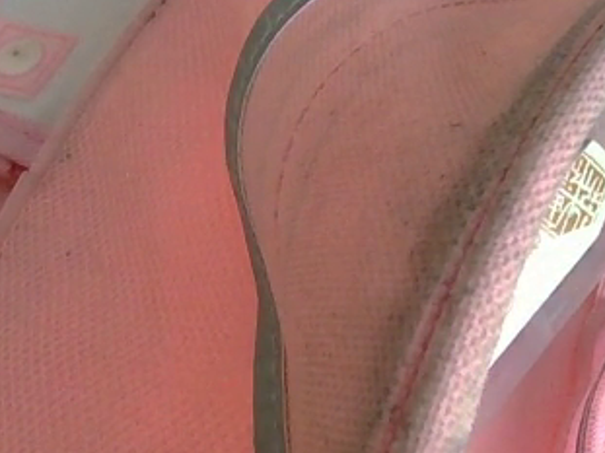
### Depth to point (104,102), please. Measure in centimeters.
22.0 centimetres, roughly.

### Depth to point (516,411), please. Measure in centimeters.
18.5 centimetres, roughly.

### Depth to point (214,199), please. Measure in centimeters.
20.4 centimetres, roughly.

### Depth to point (26,308), please. Measure in centimeters.
18.8 centimetres, roughly.

### Depth to point (18,347), please. Measure in centimeters.
18.3 centimetres, roughly.

### Depth to point (207,261), please. Measure in centimeters.
19.7 centimetres, roughly.

